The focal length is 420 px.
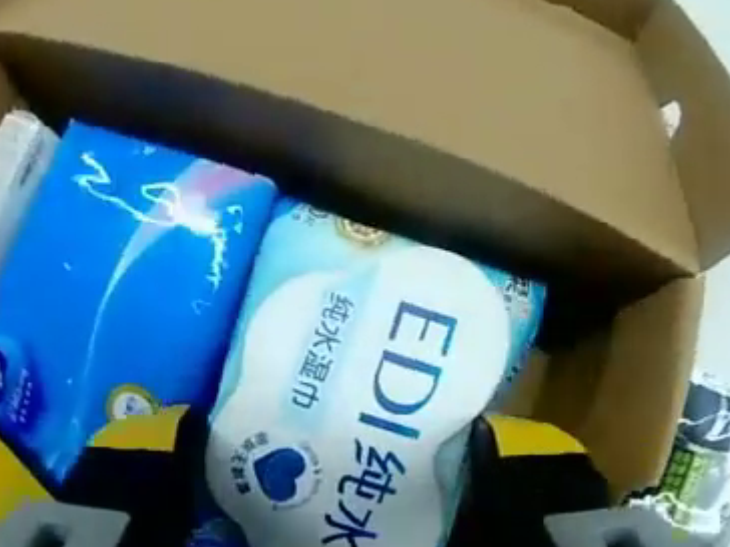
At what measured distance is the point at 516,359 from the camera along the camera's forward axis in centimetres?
13.1

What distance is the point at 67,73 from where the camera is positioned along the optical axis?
0.117m

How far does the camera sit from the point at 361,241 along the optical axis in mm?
130

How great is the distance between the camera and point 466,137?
0.103m

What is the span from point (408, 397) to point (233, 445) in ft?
0.172

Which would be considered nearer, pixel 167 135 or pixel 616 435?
pixel 616 435

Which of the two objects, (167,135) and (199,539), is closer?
(199,539)

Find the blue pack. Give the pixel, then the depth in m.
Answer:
[117, 311], 0.118 m

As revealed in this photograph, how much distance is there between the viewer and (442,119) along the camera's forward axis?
10.6 cm

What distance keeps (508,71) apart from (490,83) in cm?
1.4

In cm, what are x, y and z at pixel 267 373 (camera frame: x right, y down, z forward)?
(-2.7, 2.9, 11.8)

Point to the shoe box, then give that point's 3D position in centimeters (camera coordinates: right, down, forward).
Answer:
(408, 63), at (1.4, -6.3, 11.6)

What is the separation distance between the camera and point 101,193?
4.95 inches

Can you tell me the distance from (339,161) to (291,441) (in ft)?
0.268

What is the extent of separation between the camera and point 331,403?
11.5cm

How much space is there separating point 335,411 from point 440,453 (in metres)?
0.032

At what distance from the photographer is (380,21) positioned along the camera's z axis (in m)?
0.127

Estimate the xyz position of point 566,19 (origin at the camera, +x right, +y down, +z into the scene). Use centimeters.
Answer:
(10.4, -12.0, 16.4)

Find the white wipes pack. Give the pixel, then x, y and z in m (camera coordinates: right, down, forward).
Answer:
[347,413], at (-0.004, 0.039, 0.114)
